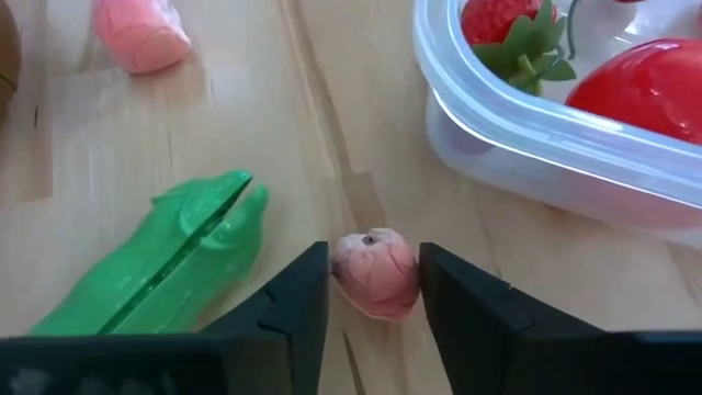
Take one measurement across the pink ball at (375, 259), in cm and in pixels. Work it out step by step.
True size ≈ 2.5 cm
Opposite edges: (375, 228), (375, 317)
Size in the image = 317 − 228 = 89 px
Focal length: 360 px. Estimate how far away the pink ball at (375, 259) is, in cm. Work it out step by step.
Distance from the camera = focal length × true size ÷ size in the image = 360 × 2.5 ÷ 89 = 10.1 cm
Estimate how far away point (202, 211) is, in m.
0.096
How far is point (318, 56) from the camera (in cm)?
14.5
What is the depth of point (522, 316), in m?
0.063
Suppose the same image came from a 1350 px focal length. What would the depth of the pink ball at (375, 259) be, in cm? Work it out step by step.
Distance from the camera = focal length × true size ÷ size in the image = 1350 × 2.5 ÷ 89 = 37.9 cm
